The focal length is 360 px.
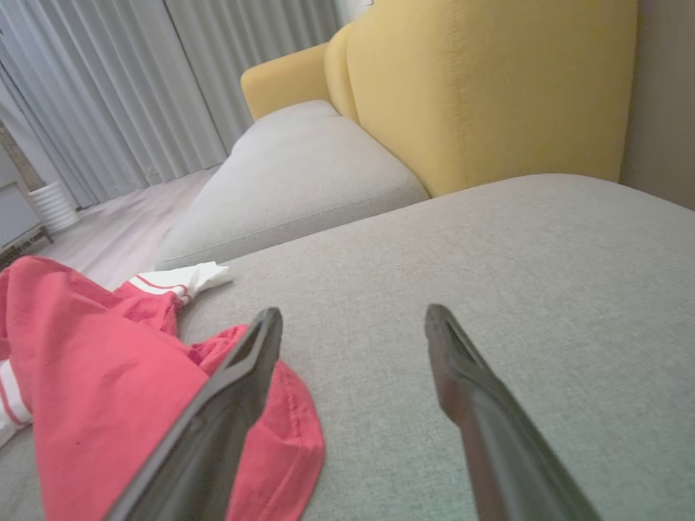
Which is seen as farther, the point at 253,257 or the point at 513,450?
the point at 253,257

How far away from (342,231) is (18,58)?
4.264m

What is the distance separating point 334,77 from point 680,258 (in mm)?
1827

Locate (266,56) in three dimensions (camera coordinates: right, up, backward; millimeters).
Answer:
(-744, 1866, -3393)

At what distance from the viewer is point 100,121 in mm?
3408

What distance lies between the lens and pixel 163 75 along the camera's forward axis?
333.2cm

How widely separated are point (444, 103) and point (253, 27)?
11.187ft

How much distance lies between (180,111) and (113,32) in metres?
0.780

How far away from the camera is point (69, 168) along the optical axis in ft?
11.613

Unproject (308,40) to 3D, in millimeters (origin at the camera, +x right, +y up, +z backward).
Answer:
(-351, 2001, -3384)

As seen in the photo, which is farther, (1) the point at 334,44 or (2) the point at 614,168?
(1) the point at 334,44

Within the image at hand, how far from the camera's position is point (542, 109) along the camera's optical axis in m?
0.546

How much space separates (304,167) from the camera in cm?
84.0

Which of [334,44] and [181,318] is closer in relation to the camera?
[181,318]

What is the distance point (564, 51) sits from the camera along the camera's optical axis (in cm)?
51.4

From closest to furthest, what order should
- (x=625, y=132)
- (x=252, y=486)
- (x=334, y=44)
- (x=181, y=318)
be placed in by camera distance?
(x=252, y=486), (x=181, y=318), (x=625, y=132), (x=334, y=44)

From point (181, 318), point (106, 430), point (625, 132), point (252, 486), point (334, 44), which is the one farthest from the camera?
point (334, 44)

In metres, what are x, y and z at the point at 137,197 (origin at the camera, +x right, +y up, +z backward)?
(-1.982, 0.595, -3.406)

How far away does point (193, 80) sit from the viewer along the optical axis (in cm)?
338.3

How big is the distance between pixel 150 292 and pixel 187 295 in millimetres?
51

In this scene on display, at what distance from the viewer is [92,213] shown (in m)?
3.393

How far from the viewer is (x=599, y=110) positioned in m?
0.558
